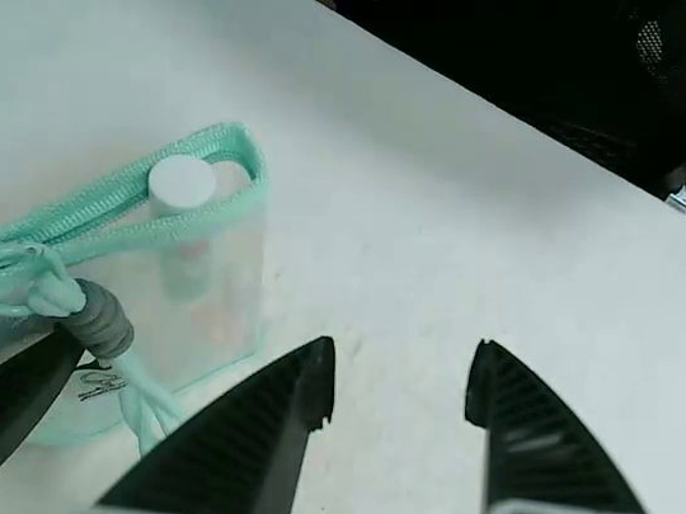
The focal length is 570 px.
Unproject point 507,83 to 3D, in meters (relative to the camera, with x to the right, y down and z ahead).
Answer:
(0.167, -0.176, 0.578)

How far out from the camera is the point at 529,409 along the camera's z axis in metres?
0.106

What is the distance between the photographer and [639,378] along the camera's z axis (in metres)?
0.401

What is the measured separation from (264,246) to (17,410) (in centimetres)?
21.4

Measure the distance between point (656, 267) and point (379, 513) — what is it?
0.946ft

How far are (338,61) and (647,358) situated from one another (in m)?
0.336

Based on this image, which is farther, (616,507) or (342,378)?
(342,378)

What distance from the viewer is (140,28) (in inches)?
18.21

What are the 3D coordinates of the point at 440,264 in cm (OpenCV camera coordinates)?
(7.1, 0.6, 41.5)

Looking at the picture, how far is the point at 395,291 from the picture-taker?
40.1cm

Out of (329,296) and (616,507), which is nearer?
(616,507)

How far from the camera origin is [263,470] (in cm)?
9.2

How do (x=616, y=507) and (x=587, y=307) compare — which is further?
(x=587, y=307)

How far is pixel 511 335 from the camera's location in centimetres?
40.0

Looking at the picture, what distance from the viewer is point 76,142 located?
1.351 ft

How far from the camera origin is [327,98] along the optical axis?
465 mm

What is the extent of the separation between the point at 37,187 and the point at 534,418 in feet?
1.258

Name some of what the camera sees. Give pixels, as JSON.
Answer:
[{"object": "pouch", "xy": [164, 265]}]
